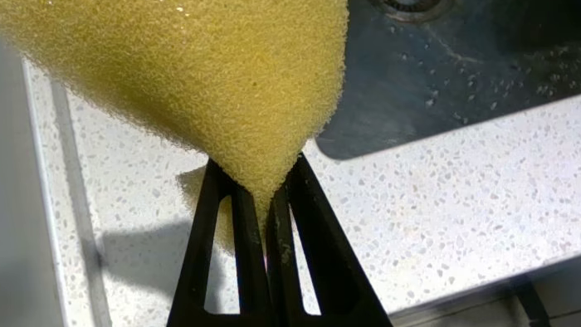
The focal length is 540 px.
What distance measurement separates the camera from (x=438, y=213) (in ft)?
1.154

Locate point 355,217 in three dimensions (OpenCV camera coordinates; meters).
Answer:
(0.039, 0.033, 0.345)

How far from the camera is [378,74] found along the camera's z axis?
673 mm

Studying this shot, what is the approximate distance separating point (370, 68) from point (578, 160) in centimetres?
33.1

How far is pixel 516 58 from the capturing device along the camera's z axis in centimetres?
68.6

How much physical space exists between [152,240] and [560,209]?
0.254 m

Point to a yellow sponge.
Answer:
[178, 6]

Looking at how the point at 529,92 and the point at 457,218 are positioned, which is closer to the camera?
the point at 457,218

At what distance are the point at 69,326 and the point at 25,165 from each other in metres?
0.087

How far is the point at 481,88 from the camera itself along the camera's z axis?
0.666m

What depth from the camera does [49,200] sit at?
28.8 centimetres

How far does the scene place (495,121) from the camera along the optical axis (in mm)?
383

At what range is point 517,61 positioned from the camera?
685mm

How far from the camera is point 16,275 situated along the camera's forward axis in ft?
0.714

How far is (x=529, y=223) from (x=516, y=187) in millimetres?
24

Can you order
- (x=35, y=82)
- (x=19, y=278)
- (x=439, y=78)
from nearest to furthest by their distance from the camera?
(x=19, y=278)
(x=35, y=82)
(x=439, y=78)

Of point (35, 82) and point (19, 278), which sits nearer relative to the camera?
point (19, 278)

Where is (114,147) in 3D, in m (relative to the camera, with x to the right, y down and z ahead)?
(-0.118, -0.011, 0.351)
